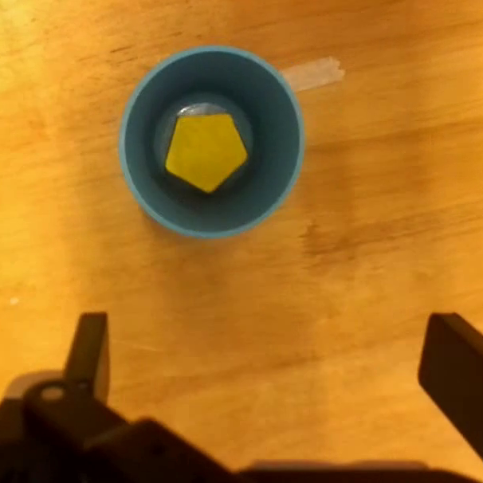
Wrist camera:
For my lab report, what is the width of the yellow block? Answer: 41 mm
